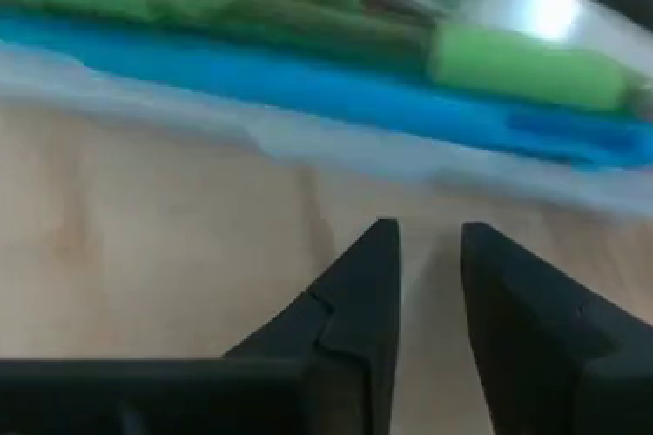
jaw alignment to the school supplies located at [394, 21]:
Left 0.8 centimetres / up 4.2 centimetres.
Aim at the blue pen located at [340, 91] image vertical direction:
Up.
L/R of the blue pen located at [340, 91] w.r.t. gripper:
Left.
